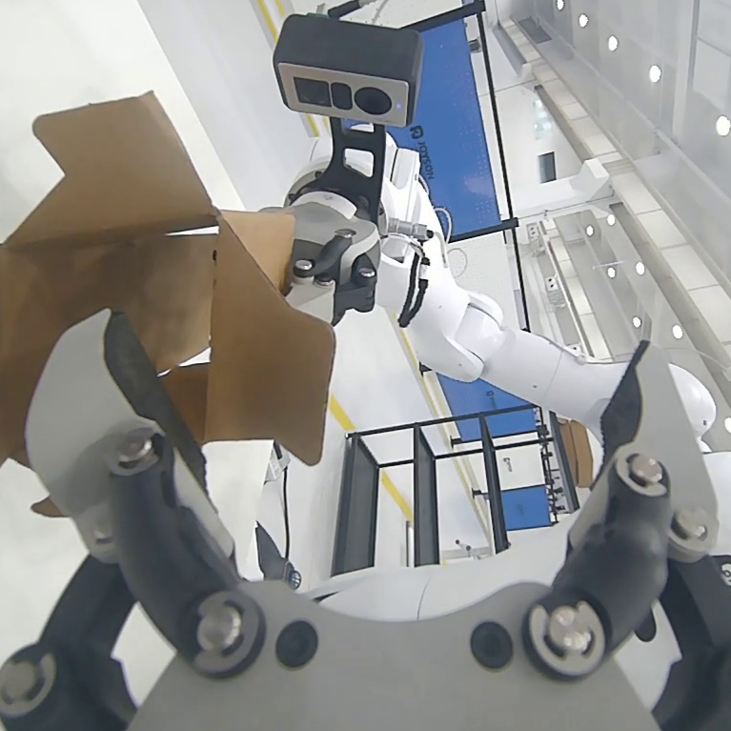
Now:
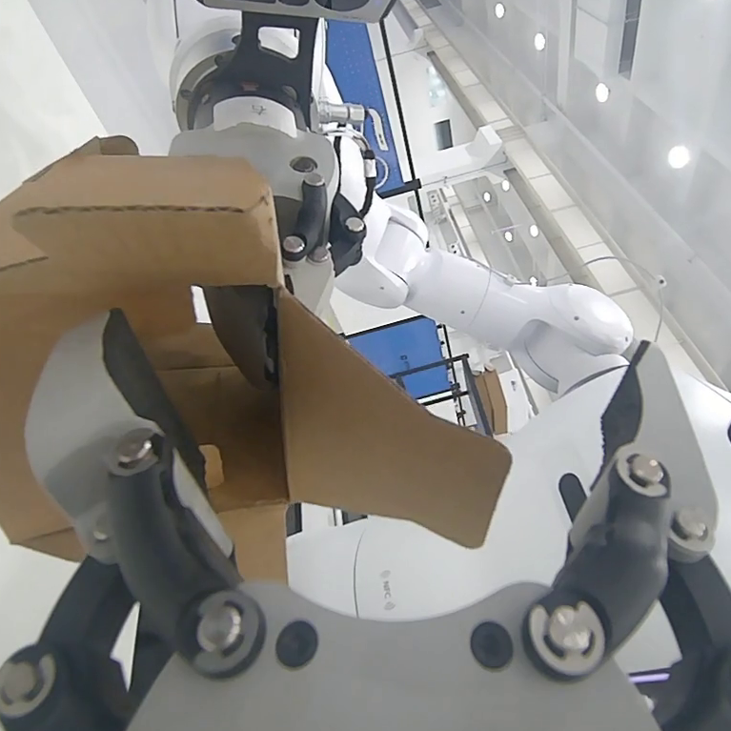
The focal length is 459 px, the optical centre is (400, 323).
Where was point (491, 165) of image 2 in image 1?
[596, 199]
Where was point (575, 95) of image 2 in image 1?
[692, 128]
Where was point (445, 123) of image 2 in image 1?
[549, 155]
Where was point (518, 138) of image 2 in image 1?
[627, 172]
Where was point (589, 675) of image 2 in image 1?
on the gripper
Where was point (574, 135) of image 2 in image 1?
[689, 169]
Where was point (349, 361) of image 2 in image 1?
moved
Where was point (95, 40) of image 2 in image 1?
[232, 93]
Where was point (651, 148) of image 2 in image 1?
out of view
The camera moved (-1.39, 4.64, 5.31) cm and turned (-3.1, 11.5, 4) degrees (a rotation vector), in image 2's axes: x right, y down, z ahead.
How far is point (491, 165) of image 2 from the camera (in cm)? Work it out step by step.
Same point in image 1: (596, 199)
Lens distortion: small
Without the rotation = (596, 199) rotated by (3.1, -11.5, -4) degrees = (487, 170)
Disparity in y = 170 - 165 = 5 px, too small to triangulate
Estimated depth: about 633.5 cm
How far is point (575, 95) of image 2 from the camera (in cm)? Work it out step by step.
Same point in image 1: (692, 128)
Lens distortion: too large to triangulate
Estimated depth: about 535.0 cm
